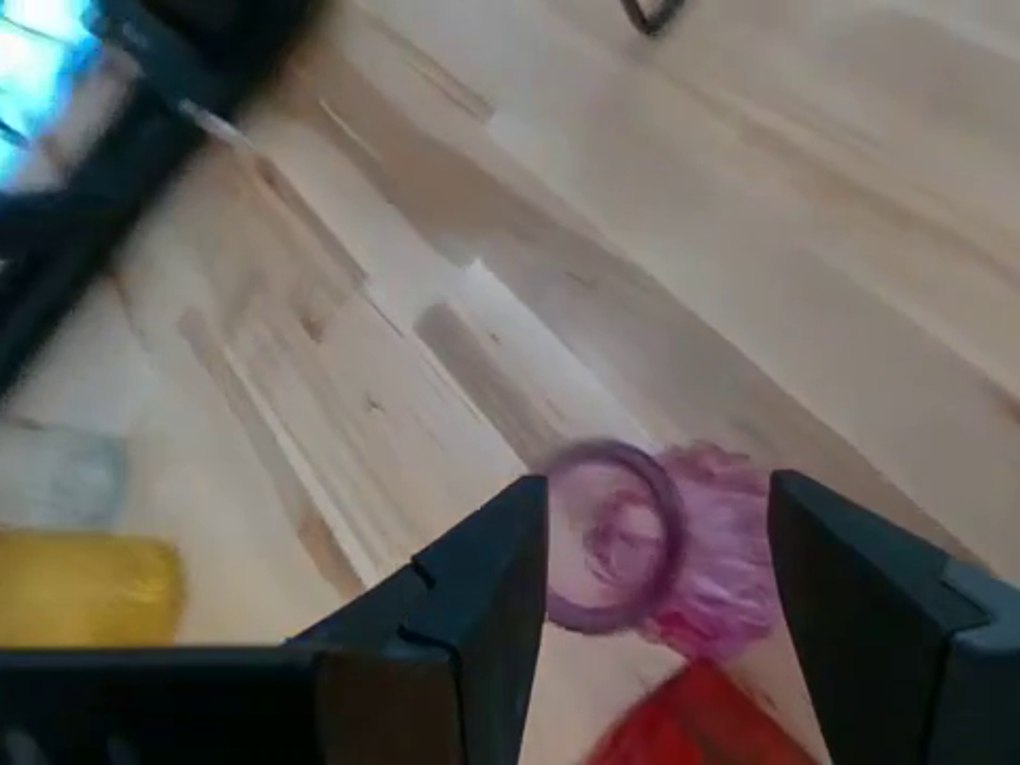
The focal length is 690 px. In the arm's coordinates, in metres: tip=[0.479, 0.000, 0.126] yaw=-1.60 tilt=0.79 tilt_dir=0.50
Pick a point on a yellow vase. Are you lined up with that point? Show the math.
Yellow vase: pixel (3, 587)
Going straight down, the gripper lands at: (813, 548)
Offset right in the picture ≈ -0.299 m
Offset up in the picture ≈ -0.013 m
Picture right, in the arm's axes = (cos(yaw), sin(yaw)) = (cos(-1.60), sin(-1.60)) = (-0.029, -1.000)
Picture up, in the arm's axes = (-sin(yaw), cos(yaw)) = (1.000, -0.029)
Move = offset right × picture right + offset up × picture up = -0.299 × (-0.029, -1.000) + (-0.013) × (1.000, -0.029) = (-0.004, 0.299) m
New position = tip + move = (0.479, 0.000) + (-0.004, 0.299) = (0.475, 0.299) m
Length of the move = √((-0.004)² + 0.299²) = 0.299 m
Lined up (within 0.02 m)? 0.299 ≥ 0.02, so no
